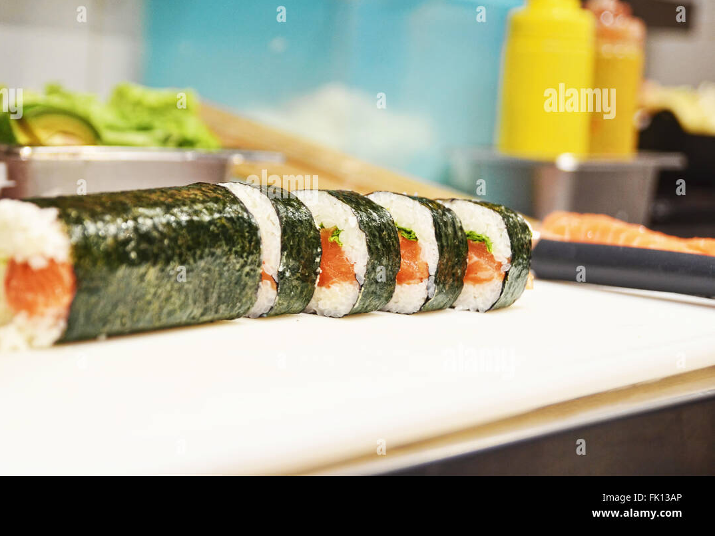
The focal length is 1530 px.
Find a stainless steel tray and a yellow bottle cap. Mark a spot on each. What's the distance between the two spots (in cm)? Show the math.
Stainless steel tray: pixel (564, 181), depth ≈ 107.5 cm
Yellow bottle cap: pixel (552, 8), depth ≈ 109.2 cm
Offset across the image ≈ 12.4 cm
Depth offset = 109.2 - 107.5 = 1.7 cm
Distance = √(offset across the image² + depth offset²) = √(12.4² + 1.7²) = 12.5 cm
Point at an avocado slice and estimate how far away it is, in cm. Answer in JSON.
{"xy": [56, 128], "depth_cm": 87.2}
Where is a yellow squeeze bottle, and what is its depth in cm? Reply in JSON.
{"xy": [614, 58], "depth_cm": 114.1}
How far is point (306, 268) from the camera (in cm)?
65.7
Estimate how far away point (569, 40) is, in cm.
109.2
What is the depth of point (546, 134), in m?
1.108
